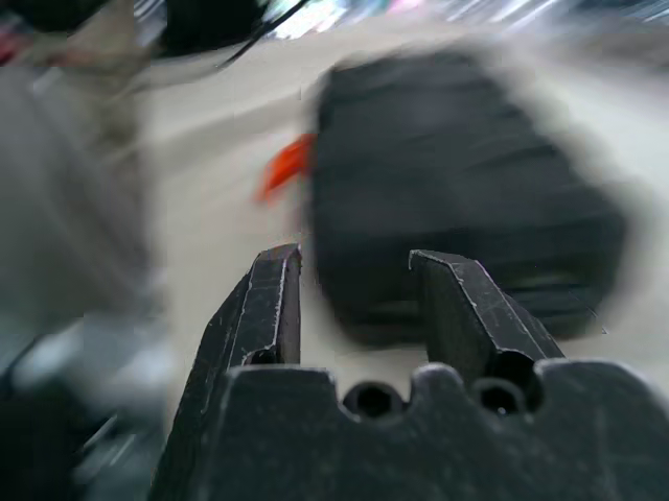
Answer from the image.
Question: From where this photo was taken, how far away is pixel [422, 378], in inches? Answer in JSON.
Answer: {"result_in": 2.5}

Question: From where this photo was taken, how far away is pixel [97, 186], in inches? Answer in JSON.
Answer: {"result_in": 37.2}

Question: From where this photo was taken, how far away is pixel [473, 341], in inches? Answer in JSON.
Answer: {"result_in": 2.8}

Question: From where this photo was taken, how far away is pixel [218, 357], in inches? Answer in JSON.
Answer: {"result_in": 2.6}

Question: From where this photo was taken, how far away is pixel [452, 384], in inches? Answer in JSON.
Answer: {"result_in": 2.4}

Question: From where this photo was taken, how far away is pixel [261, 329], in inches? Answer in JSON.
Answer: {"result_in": 2.7}

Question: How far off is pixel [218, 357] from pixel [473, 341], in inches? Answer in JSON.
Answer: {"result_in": 1.7}

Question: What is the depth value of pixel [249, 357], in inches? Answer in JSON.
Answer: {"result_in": 2.6}

